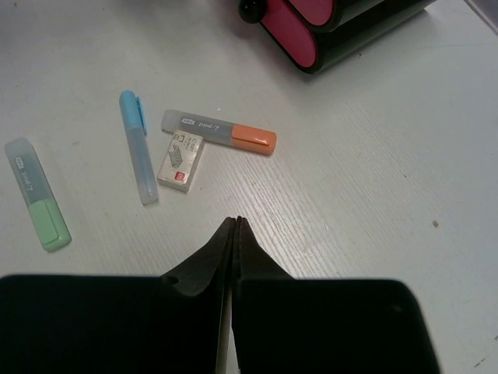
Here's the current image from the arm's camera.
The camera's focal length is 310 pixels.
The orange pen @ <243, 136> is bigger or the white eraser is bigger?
The orange pen.

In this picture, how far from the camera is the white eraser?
29.2 centimetres.

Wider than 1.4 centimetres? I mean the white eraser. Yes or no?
Yes.

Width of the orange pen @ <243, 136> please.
2.2 centimetres.

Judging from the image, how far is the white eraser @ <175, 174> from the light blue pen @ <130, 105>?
8.8 centimetres.

